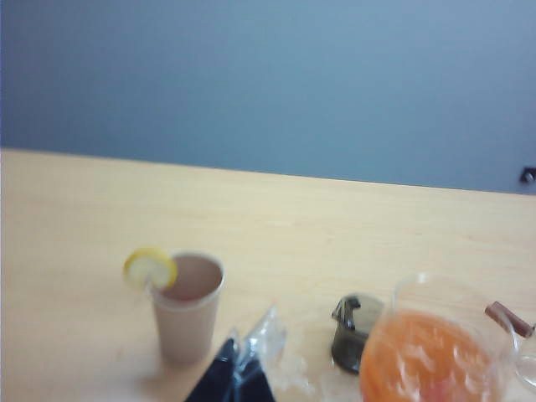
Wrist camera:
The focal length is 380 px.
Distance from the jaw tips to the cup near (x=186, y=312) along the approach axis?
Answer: 181 mm.
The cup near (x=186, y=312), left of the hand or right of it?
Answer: Left.
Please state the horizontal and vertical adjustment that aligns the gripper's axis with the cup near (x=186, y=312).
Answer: 71 mm left and 169 mm down.
